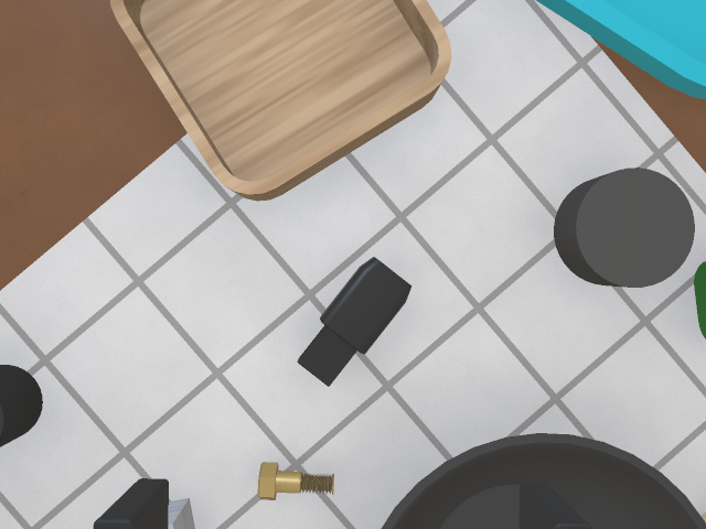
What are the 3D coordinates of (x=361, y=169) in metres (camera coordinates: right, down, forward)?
(0.003, -0.037, 0.230)

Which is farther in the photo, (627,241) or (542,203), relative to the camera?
(542,203)

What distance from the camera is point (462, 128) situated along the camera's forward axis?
23.1 cm

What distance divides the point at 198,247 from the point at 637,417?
186 millimetres

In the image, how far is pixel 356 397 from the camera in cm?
23.0

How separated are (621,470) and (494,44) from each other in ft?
0.542

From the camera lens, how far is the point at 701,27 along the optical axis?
23.1cm

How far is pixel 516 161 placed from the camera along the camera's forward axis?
0.232 metres

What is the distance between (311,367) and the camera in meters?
0.213

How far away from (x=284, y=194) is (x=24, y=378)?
0.120 m

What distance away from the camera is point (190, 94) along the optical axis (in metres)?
0.226

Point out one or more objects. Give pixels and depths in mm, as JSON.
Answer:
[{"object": "bolt", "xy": [289, 482], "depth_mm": 220}, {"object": "plug", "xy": [355, 319], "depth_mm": 211}, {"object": "tray", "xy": [287, 78], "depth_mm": 227}, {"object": "cylinder", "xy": [624, 228], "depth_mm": 211}]

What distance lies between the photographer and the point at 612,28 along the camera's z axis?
0.222m

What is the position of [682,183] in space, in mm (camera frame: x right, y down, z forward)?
(131, -32, 233)

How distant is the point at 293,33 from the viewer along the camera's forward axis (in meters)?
0.227

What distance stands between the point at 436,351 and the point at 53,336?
149 mm

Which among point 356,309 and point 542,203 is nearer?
point 356,309

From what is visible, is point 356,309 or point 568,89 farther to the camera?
point 568,89
